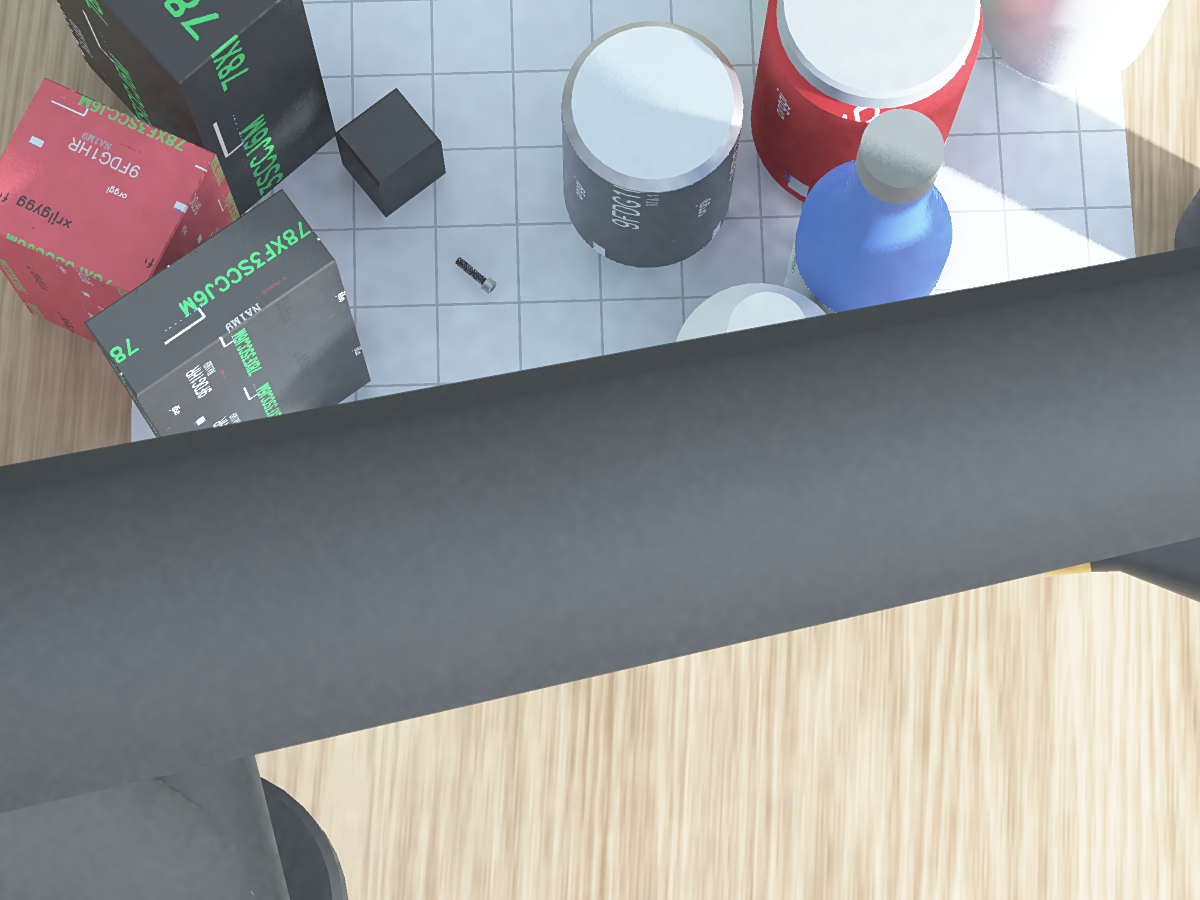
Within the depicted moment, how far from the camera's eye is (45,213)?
107.8 centimetres

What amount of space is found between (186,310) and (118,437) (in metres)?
0.182

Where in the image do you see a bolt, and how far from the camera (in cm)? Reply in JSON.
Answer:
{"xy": [477, 276], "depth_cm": 120.4}

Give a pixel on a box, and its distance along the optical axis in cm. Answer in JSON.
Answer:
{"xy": [236, 328], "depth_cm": 102.3}

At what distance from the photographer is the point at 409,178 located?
119.1 centimetres

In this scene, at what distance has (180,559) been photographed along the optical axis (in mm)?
535

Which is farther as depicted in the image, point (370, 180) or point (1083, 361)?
point (370, 180)

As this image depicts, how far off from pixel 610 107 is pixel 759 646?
239 millimetres

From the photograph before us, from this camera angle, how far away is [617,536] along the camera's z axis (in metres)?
0.567

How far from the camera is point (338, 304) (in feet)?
3.531

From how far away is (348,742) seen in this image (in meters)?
1.160

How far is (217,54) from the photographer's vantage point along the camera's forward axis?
1057 millimetres

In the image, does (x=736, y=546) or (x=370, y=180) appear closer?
(x=736, y=546)

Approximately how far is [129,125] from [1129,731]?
19.12 inches

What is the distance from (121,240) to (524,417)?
1.766 feet

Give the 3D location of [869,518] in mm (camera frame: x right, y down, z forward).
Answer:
(58, 15, 589)

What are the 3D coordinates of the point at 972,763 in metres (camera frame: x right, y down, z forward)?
(0.157, 0.132, 1.159)

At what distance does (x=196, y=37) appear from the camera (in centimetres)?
105.6

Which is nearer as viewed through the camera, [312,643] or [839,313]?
[312,643]
